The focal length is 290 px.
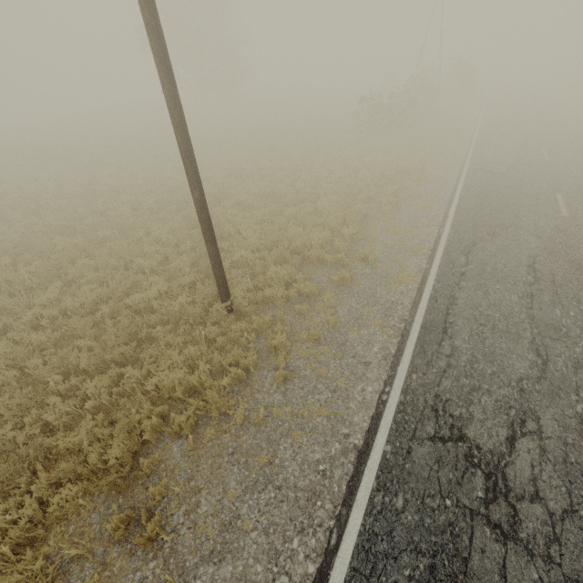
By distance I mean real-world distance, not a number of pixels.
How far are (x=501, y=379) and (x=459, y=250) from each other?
4905 mm

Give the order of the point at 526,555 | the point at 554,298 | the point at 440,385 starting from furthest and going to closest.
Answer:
1. the point at 554,298
2. the point at 440,385
3. the point at 526,555

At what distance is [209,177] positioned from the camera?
655 inches

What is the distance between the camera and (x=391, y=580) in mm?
3668

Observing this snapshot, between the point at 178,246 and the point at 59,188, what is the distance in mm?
10321

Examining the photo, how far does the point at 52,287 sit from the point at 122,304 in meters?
2.61

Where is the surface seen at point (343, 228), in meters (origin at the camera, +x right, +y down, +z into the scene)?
(1.84, -2.23, 10.27)

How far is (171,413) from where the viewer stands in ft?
17.6

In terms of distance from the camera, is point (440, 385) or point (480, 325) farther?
point (480, 325)

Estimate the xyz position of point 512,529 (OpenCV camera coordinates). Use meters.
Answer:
(2.99, 3.22, 3.94)

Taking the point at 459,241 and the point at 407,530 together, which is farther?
the point at 459,241

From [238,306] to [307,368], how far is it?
112 inches

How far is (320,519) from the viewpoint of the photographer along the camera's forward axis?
14.2ft

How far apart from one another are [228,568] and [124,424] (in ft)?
9.78

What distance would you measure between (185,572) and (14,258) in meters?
11.8

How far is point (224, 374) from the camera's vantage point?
20.1 feet

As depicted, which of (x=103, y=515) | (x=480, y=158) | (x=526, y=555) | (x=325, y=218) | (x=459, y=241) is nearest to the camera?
(x=526, y=555)

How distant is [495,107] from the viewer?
93.3ft

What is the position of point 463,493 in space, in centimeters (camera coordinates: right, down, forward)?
(254, 298, 431)

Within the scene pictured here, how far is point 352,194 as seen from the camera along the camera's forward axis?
1341cm

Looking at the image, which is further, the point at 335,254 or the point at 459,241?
the point at 459,241

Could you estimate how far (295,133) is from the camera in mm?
23703
